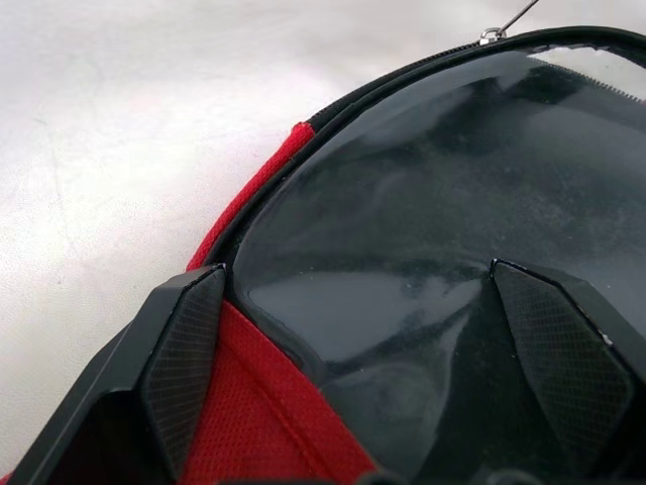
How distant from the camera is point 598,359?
0.064 metres

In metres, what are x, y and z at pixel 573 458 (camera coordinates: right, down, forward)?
(0.045, 0.038, 0.069)

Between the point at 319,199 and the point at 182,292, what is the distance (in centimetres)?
4.8

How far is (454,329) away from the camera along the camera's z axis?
96 mm

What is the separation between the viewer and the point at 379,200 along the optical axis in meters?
0.113

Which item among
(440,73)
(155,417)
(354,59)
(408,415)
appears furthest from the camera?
(354,59)

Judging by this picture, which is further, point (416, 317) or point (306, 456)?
point (416, 317)

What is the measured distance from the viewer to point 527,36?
14.2 centimetres

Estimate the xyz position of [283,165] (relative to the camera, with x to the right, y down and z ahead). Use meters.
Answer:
(-0.009, -0.021, 0.107)

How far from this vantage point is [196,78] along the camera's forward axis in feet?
0.556

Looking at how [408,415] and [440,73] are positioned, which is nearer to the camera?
[408,415]

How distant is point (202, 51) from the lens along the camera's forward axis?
18.0cm

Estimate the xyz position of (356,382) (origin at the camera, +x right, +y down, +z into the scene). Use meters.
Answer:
(0.009, 0.031, 0.088)

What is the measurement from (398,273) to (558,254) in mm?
47

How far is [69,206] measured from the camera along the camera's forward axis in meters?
0.129

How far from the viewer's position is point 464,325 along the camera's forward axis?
0.318 ft

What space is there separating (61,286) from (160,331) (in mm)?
68

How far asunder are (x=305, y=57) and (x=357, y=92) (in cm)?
7.3

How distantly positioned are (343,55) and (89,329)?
0.151 meters

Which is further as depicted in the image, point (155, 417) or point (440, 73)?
point (440, 73)

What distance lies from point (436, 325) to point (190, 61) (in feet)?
0.508

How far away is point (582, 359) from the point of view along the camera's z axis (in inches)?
2.66

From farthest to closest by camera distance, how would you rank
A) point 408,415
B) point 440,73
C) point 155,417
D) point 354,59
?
point 354,59 > point 440,73 > point 408,415 > point 155,417
